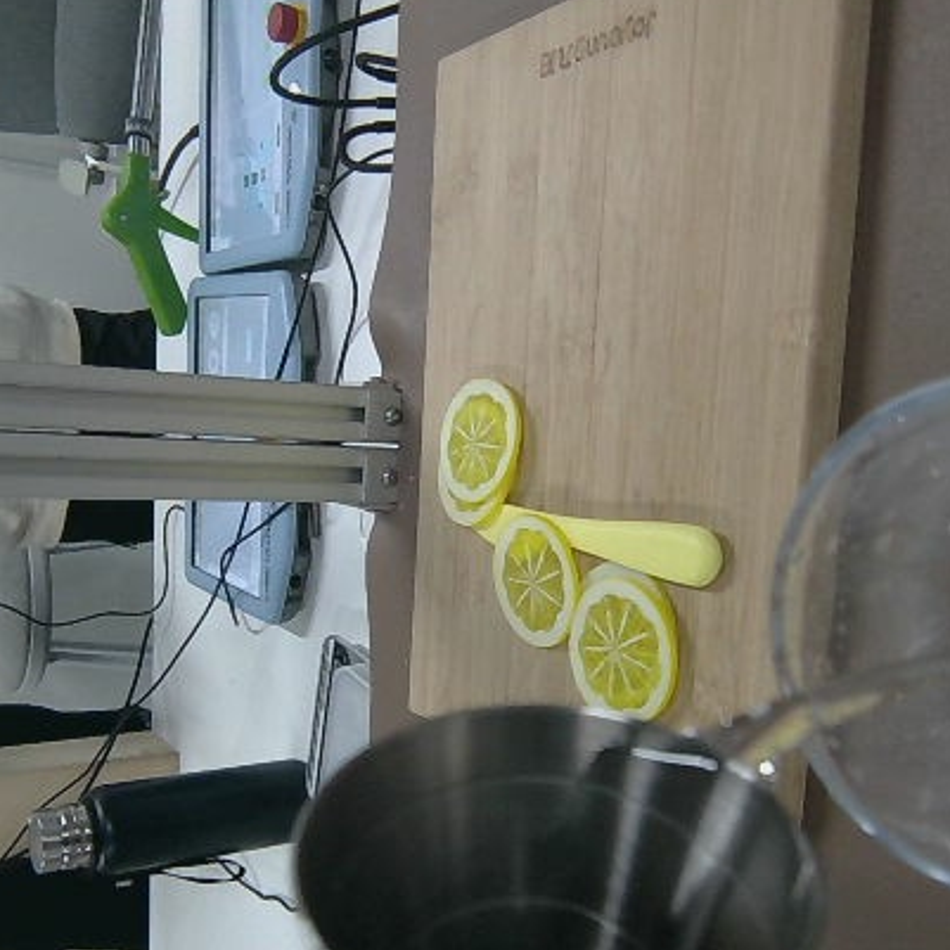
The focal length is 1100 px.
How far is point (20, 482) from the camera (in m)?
0.50
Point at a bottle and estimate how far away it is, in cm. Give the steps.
Pixel: (167, 820)
Endpoints: (162, 779), (175, 863)
Size in pixels = sqrt((175 - 162)^2 + (863 - 779)^2) = 85 px
True size ≈ 6.7 cm
Distance = focal length * true size / size in pixels = 1100 * 6.7 / 85 = 86.7 cm
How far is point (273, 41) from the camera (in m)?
0.86
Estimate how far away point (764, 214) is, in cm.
37.6
